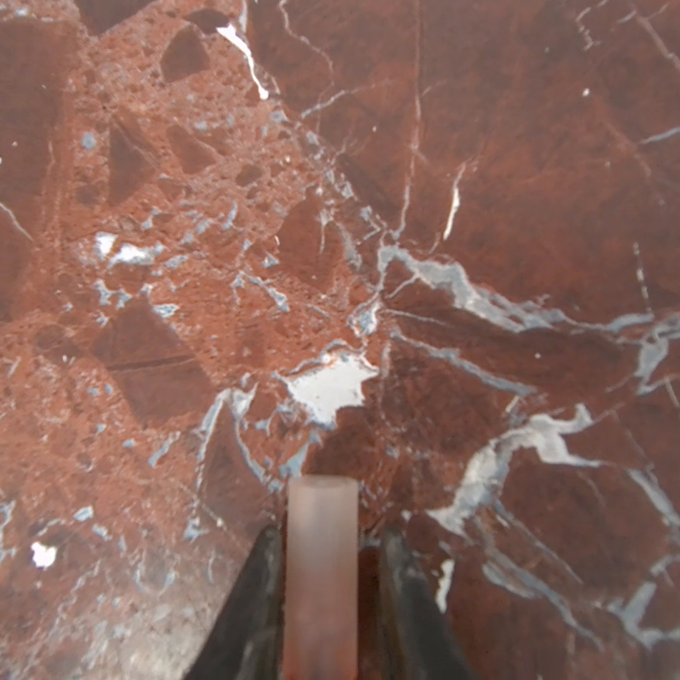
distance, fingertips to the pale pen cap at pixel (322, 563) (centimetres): 0.7
